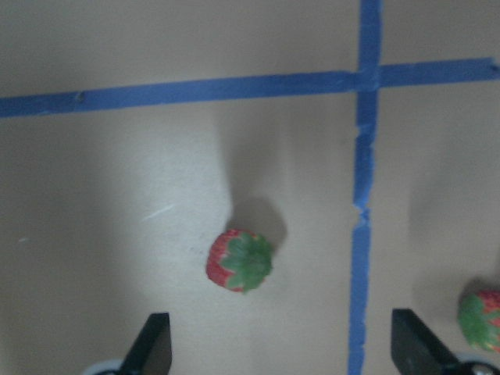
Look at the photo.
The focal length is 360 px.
Query: How far is the strawberry at (238, 263) from where the fingertips are? Report lengths in centimetres.
Result: 3.0
